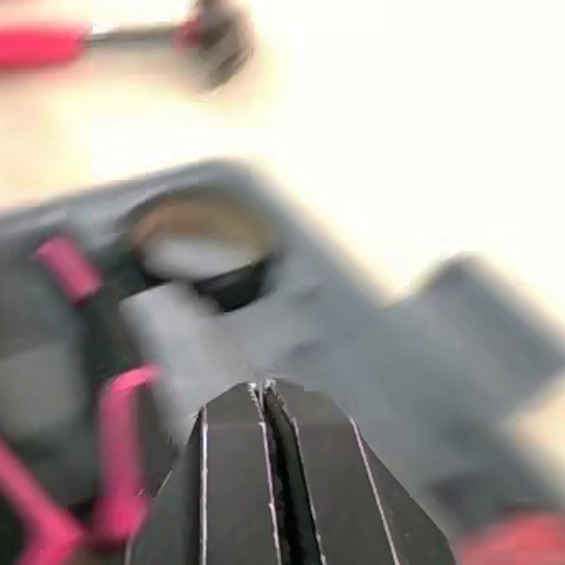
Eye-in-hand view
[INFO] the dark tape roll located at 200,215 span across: 1.7 inches.
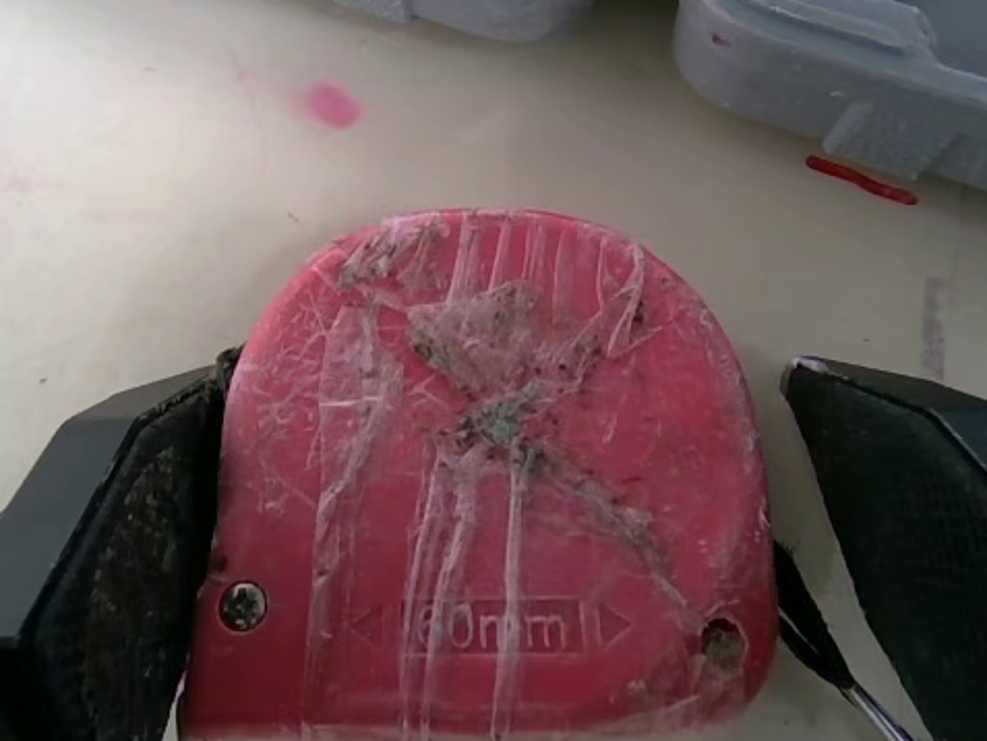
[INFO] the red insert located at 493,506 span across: 2.2 inches.
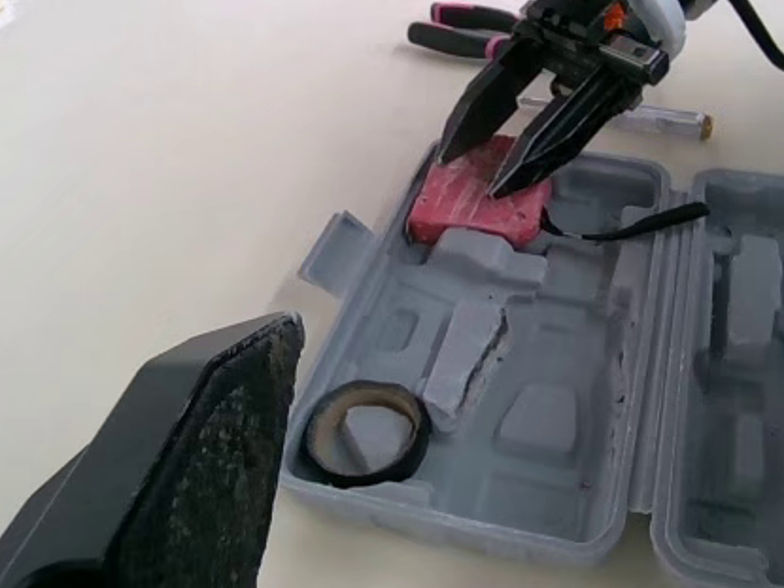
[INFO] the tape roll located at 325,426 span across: 1.7 inches.
